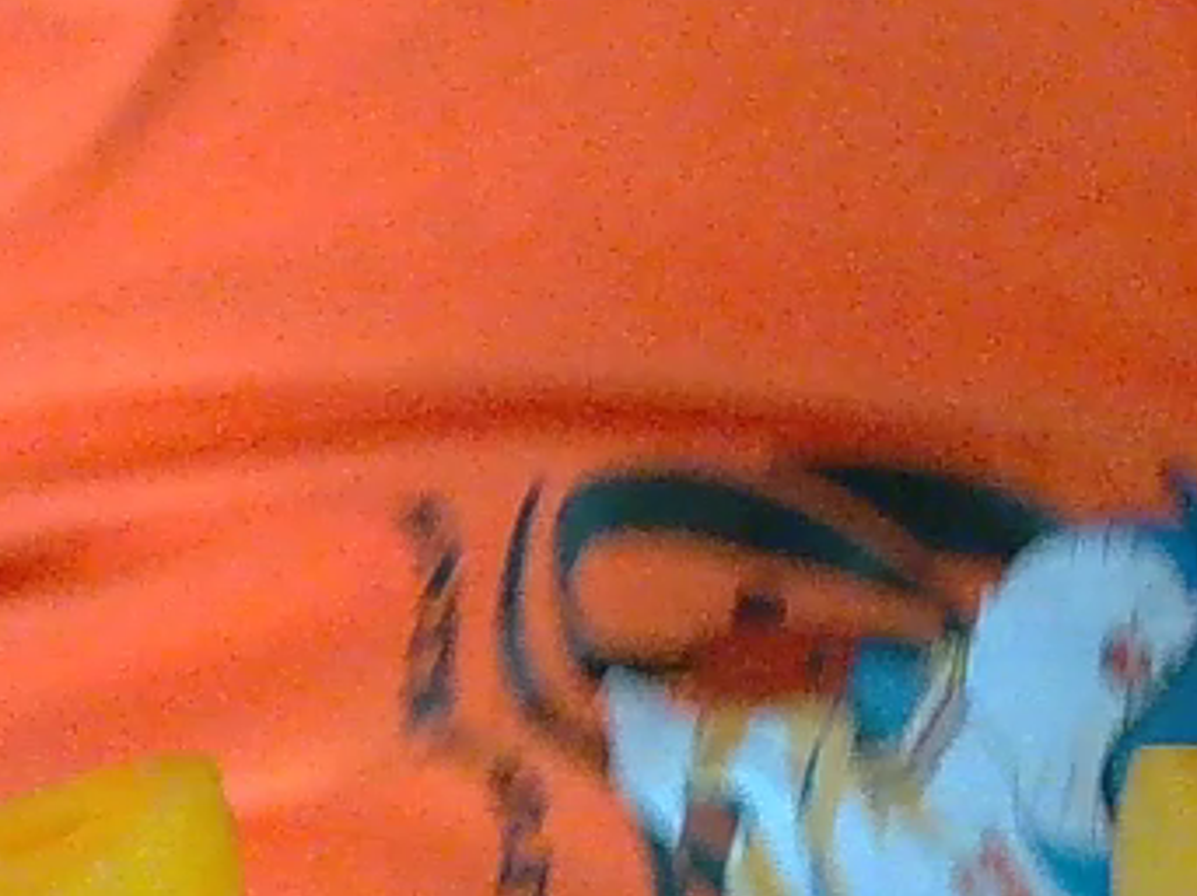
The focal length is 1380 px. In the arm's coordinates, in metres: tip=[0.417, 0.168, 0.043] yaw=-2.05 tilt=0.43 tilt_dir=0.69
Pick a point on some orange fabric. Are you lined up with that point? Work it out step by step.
Orange fabric: at (271, 5)
Going straight down, the gripper lands at: (795, 627)
Gap right in the picture ≈ -0.048 m
Gap up in the picture ≈ 0.052 m
Picture right, in the arm's axes = (cos(yaw), sin(yaw)) = (cos(-2.05), sin(-2.05)) = (-0.461, -0.887)
Picture up, in the arm's axes = (-sin(yaw), cos(yaw)) = (0.887, -0.461)
Move = gap right · picture right + gap up · picture up = -0.048 · (-0.461, -0.887) + 0.052 · (0.887, -0.461) = (0.068, 0.019) m
Goal = tip + move = (0.417, 0.168) + (0.068, 0.019) = (0.485, 0.187) m
Distance to move = √(0.068² + 0.019²) = 0.071 m
Lined up (within 0.02 m)? 0.071 ≥ 0.02, so no
